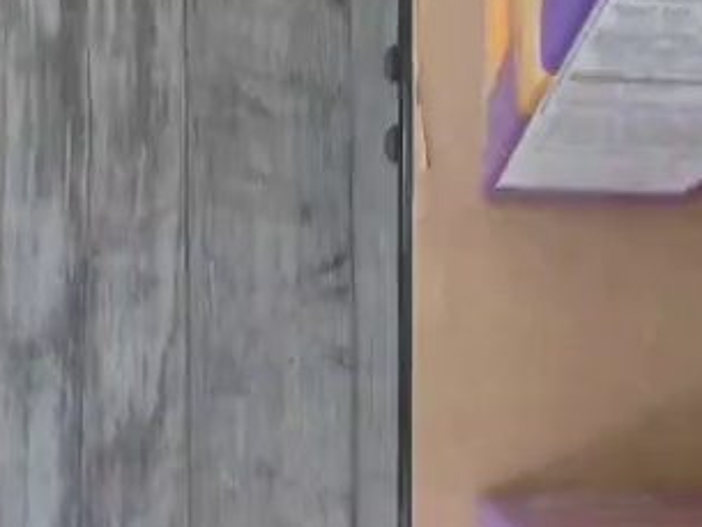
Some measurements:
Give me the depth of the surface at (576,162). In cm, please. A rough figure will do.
27 centimeters.
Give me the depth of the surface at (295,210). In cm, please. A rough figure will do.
40 centimeters.
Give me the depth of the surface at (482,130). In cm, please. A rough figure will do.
33 centimeters.
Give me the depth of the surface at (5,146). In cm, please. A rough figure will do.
40 centimeters.
